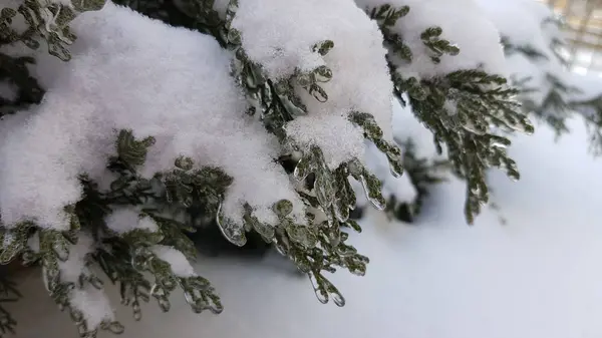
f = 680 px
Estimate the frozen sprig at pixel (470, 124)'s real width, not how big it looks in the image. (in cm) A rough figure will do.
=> 5
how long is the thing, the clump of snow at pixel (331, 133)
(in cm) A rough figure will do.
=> 4
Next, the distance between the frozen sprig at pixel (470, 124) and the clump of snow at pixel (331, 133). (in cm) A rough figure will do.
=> 10
